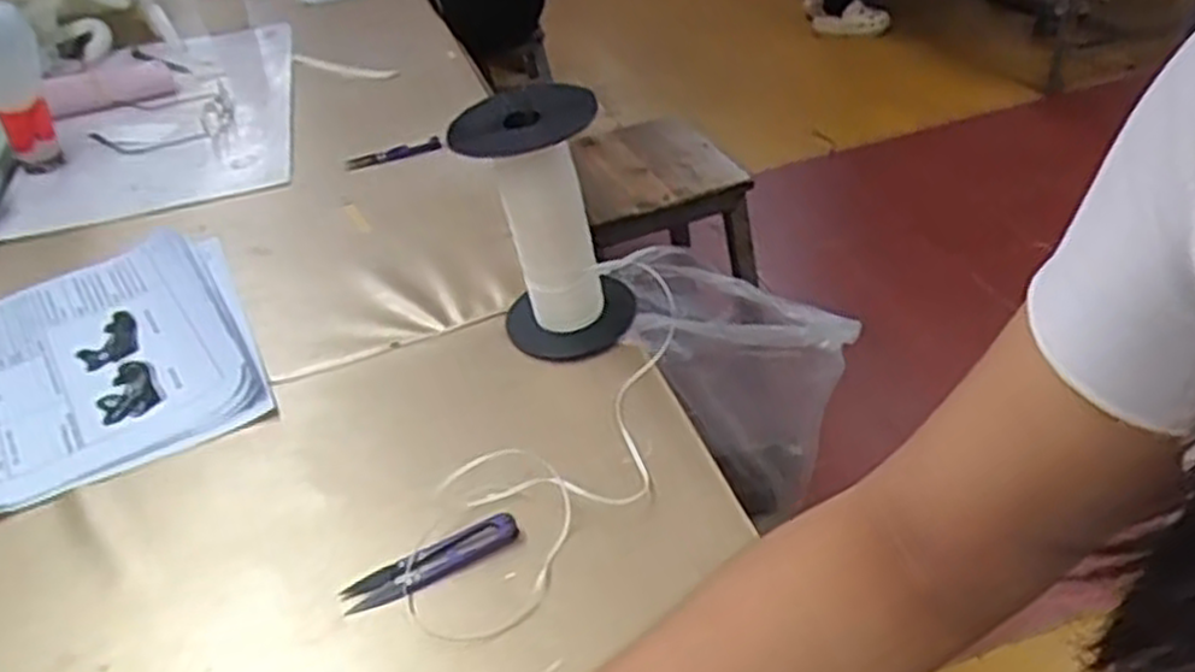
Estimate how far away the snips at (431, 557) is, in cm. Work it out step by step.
Endpoints: (344, 613), (519, 530)
True size ~ 10.9 cm
Size in pixels = sqrt((519 - 344)**2 + (613 - 530)**2) = 194 px
Focal length ~ 920 px
Depth = focal length * true size / size in pixels = 920 * 10.9 / 194 = 51.7 cm
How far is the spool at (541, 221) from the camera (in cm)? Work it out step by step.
Endpoints: (511, 89), (582, 360)
True size ~ 19.4 cm
Size in pixels = sqrt((582 - 511)**2 + (360 - 89)**2) = 280 px
Depth = focal length * true size / size in pixels = 920 * 19.4 / 280 = 63.7 cm
